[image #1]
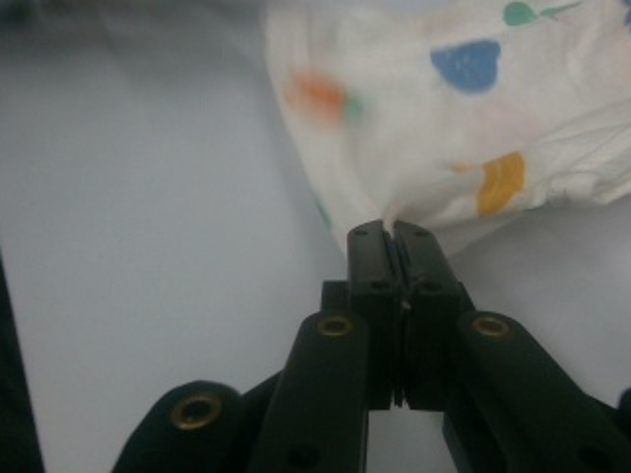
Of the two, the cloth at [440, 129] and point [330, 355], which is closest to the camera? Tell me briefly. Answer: Point [330, 355] is closer to the camera.
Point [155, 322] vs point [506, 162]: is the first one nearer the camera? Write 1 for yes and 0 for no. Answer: 0
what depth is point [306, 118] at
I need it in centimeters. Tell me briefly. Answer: Looks like 13.4 cm.
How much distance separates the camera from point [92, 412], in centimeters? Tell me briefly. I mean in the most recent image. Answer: Depth: 13.4 cm.
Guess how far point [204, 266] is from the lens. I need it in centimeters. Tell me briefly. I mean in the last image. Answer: Depth: 15.2 cm.
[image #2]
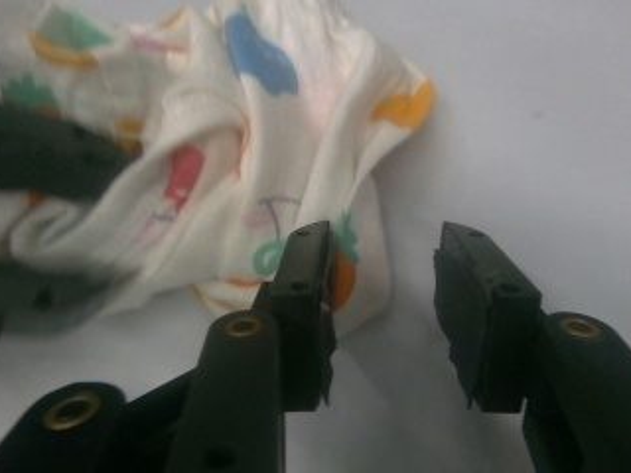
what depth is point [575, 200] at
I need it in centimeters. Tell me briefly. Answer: I'd estimate 12.2 cm.
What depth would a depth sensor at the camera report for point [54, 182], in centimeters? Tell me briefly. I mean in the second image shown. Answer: 10.6 cm, roughly.
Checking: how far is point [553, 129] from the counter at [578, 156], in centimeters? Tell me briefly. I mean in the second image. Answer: Best guess: 1.3 cm.
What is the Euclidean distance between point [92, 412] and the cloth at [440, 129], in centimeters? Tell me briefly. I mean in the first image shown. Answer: Straight line: 13.7 cm.
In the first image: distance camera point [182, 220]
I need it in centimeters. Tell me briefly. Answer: I'd say 16.3 cm.
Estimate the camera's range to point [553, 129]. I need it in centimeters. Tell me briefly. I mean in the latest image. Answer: I'd say 13.5 cm.
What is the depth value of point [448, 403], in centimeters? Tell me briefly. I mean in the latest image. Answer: 10.1 cm, roughly.
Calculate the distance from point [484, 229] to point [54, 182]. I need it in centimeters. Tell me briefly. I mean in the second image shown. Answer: Roughly 11.3 cm in a straight line.
